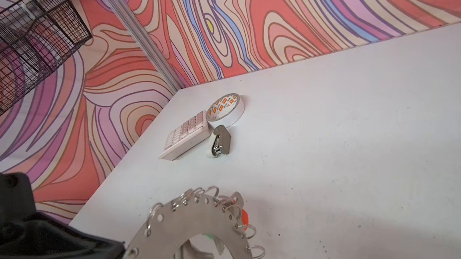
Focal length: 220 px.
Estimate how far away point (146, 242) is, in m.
0.12
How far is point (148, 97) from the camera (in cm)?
79.0
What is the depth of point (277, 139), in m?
0.39
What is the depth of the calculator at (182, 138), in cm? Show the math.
Physical size ≈ 12.2 cm
Edge pixels: (160, 154), (207, 122)
Apparent size = √((207 − 160)² + (154 − 122)²) = 57 px
Distance = focal length × physical size / apparent size = 220 × 12.2 / 57 = 47.1 cm
